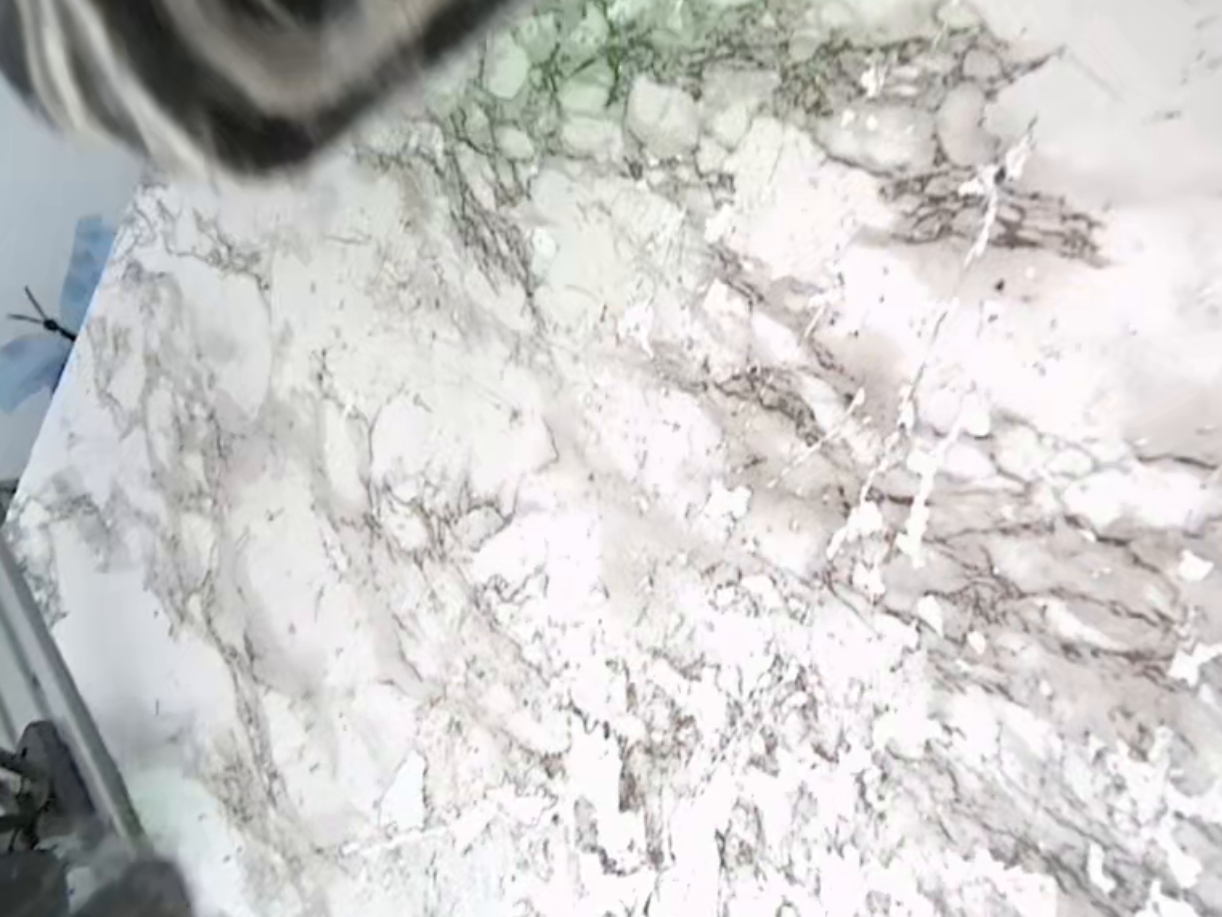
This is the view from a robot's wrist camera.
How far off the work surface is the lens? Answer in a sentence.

It's 0.267 metres up.

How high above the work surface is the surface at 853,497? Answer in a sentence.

Its height is 0.000 metres.

